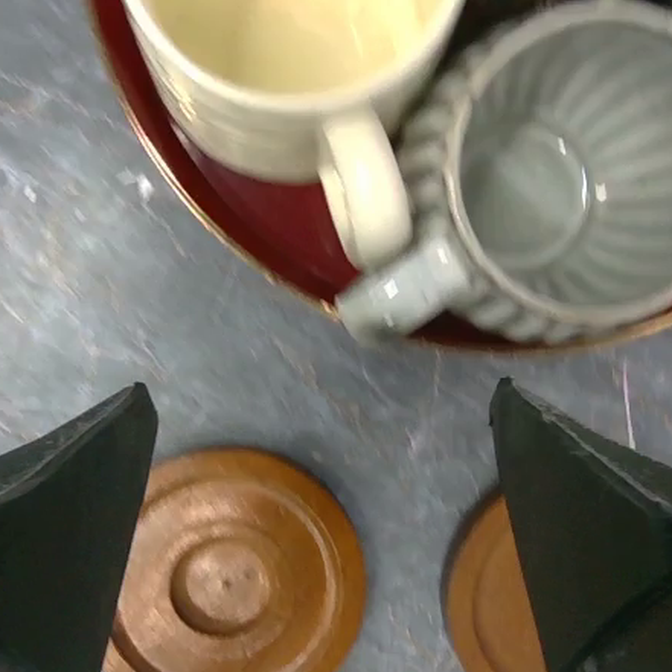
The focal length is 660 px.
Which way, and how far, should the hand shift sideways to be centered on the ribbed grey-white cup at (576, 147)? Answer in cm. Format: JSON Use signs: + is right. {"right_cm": 9.4}
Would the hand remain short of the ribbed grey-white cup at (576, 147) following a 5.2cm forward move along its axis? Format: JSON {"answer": true}
